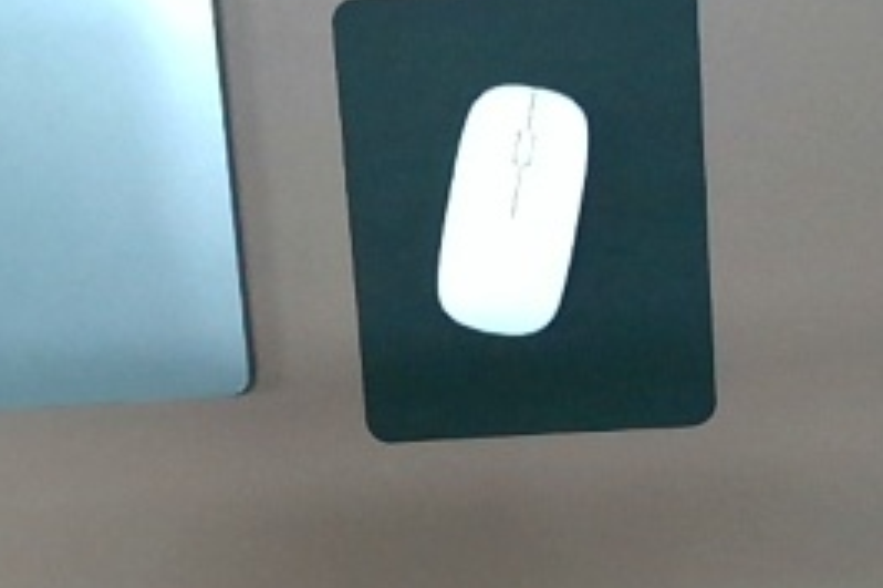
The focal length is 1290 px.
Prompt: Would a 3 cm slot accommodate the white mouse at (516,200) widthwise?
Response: No

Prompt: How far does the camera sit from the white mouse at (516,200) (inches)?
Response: 23.1 in, roughly.

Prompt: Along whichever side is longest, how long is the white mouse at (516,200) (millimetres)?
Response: around 114 mm

